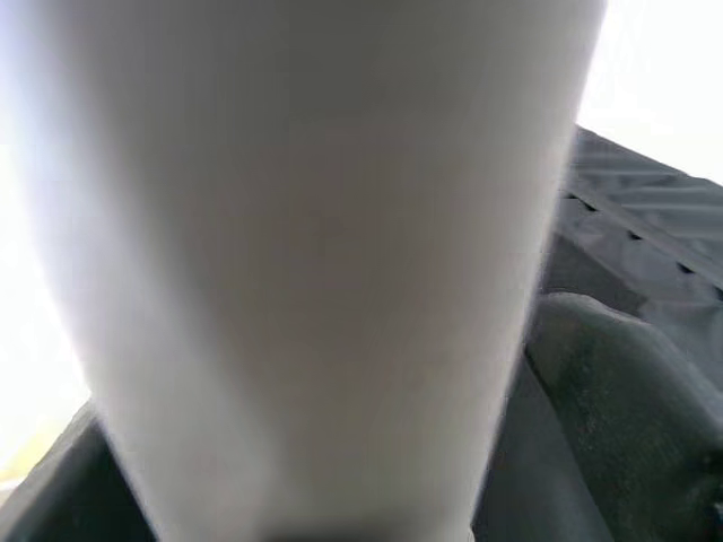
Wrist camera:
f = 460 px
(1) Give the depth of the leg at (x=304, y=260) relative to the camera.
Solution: About 2.3 in.
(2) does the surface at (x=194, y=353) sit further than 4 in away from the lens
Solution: No.
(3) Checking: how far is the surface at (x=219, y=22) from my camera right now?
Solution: About 2.1 in.
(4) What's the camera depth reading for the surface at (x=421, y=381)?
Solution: About 2.7 in.
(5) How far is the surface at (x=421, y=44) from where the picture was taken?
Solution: About 2.6 in.
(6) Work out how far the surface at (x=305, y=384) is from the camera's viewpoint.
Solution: About 2.4 in.
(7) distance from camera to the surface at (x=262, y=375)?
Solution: About 2.4 in.
